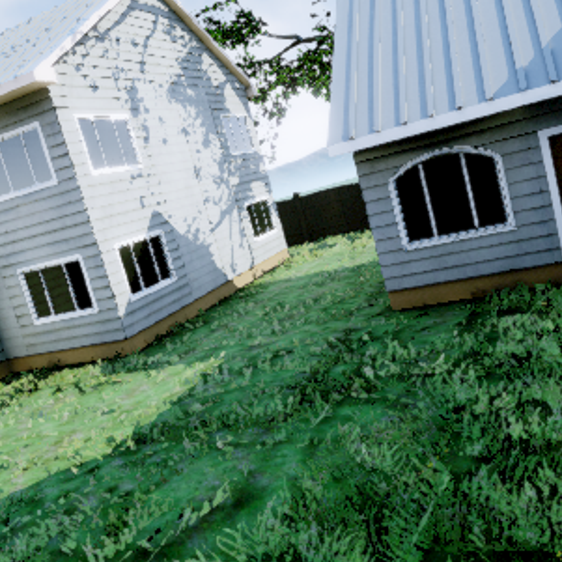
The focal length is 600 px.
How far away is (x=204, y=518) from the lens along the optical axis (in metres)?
6.19

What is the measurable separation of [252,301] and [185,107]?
621 cm

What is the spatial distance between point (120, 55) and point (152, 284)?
5933 millimetres

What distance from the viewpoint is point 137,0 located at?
53.4 ft

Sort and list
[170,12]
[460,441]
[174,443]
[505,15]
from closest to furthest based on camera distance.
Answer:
[460,441] < [174,443] < [505,15] < [170,12]

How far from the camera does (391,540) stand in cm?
498

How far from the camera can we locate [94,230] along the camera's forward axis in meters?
13.3

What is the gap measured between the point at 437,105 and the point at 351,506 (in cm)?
685

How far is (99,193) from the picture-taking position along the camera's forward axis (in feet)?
44.7

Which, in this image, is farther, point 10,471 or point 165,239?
point 165,239

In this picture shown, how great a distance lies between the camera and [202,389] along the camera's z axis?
997 centimetres

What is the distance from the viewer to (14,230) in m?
14.1

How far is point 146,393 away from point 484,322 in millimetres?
5896

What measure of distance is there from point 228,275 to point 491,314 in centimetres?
1018

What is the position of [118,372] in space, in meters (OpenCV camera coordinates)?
(-3.39, 1.89, 12.73)

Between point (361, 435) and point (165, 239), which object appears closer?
point (361, 435)

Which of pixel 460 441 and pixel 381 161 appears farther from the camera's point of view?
pixel 381 161

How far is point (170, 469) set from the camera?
719 centimetres

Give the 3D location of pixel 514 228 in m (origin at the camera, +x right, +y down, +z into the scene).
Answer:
(4.05, -0.92, 10.18)

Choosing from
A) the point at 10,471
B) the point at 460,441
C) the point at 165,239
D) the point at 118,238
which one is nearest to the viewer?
the point at 460,441

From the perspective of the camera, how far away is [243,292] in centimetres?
1822

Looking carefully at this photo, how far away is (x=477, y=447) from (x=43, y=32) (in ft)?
47.7

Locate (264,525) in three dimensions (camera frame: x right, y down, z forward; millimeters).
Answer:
(-146, 2251, 5628)
